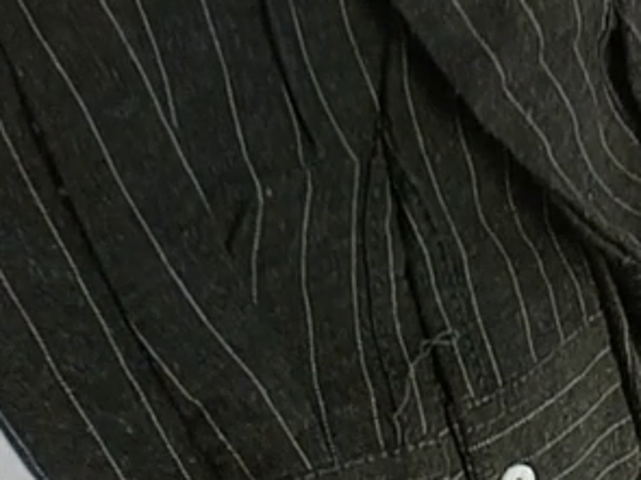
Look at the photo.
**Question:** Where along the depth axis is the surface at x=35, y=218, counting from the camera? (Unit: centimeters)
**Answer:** 10.8

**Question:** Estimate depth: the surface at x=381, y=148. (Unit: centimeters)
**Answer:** 14.3

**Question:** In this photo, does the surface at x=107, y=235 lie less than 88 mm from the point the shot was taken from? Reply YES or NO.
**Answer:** NO

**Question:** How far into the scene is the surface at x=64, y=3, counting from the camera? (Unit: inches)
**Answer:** 4.2

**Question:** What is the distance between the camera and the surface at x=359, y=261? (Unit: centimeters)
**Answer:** 14.3

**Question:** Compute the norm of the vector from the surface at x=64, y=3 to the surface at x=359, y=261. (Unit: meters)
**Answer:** 0.073

